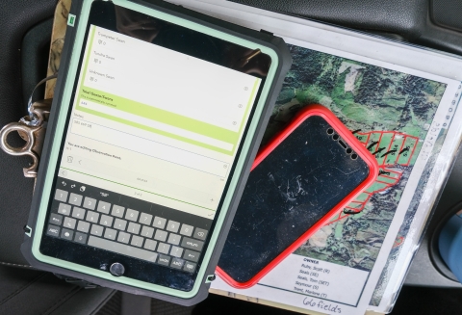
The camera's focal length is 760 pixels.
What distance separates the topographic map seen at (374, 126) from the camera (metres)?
0.602 m or so.
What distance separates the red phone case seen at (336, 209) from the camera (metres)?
0.599 m or so.
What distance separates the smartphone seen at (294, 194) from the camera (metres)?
0.599 m or so.
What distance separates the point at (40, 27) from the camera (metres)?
0.578 m or so.
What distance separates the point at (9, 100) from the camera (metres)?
0.593 m or so.
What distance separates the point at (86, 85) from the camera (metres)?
0.535 m or so.
